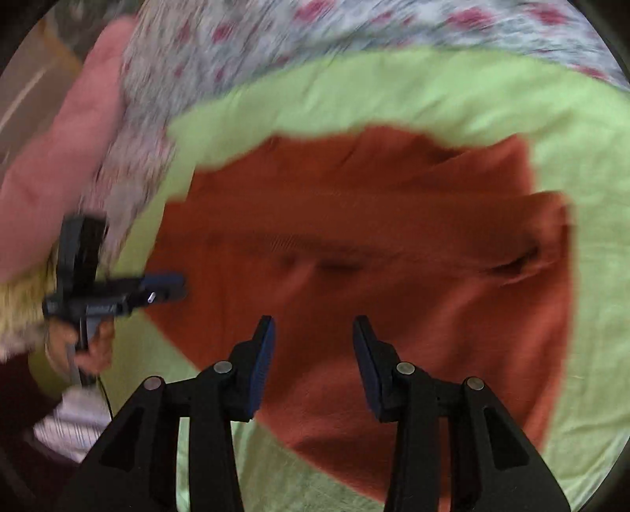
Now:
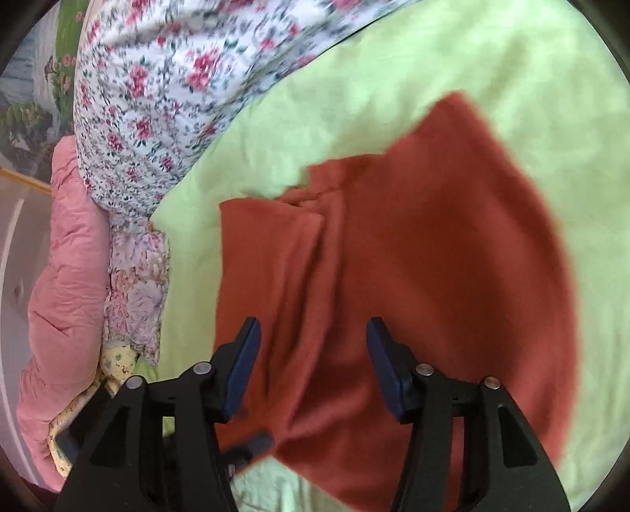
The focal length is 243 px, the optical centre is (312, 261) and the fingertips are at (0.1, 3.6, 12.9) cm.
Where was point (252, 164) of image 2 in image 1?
[308, 106]
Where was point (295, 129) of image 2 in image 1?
[366, 92]
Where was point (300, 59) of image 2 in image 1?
[399, 42]
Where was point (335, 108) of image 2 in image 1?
[409, 91]
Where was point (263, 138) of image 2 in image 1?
[331, 88]
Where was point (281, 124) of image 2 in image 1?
[355, 83]
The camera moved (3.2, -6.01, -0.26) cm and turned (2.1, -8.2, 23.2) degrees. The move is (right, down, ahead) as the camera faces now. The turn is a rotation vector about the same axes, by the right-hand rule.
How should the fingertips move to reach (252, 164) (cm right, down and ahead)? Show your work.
In image 1: (308, 106)
Lens distortion: too large to triangulate
Depth by eye ≈ 28.7 cm
Right of the camera ≈ -7.7 cm
Down from the camera ≈ -12.4 cm
Offset = (right, down, depth) − fingertips = (-7.7, -12.4, 28.7) − (0.1, 3.6, 12.9) = (-7.8, -16.0, 15.8) cm
If I closed now, would that point be between the fingertips? no
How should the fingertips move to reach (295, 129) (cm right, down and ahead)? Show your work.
In image 1: (366, 92)
Lens distortion: too large to triangulate
Depth by eye ≈ 23.0 cm
Right of the camera ≈ -1.8 cm
Down from the camera ≈ -13.9 cm
Offset = (right, down, depth) − fingertips = (-1.8, -13.9, 23.0) − (0.1, 3.6, 12.9) = (-1.9, -17.5, 10.1) cm
If I closed now, would that point be between the fingertips? no
